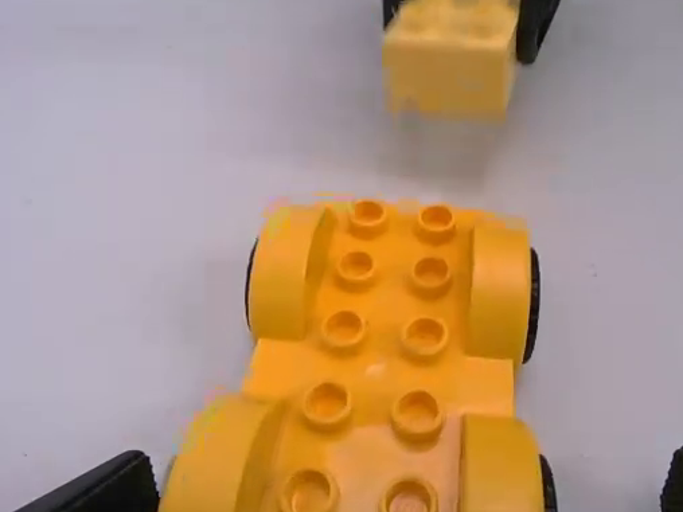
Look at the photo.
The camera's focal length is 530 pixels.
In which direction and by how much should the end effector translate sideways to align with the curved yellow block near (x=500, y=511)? My estimate is 0.5 in right.
